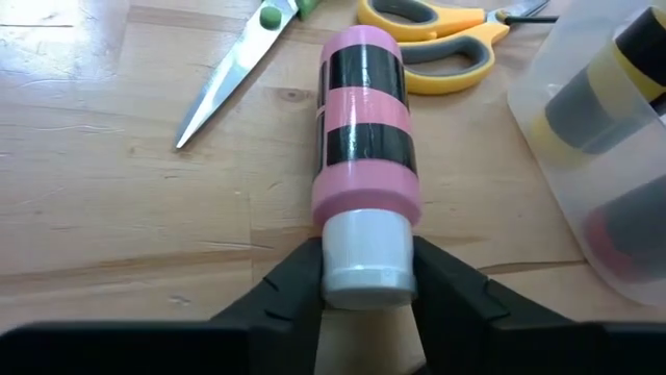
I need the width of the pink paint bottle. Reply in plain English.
Best guess: 3.1 cm.

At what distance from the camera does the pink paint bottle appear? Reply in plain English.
Depth: 9.3 cm.

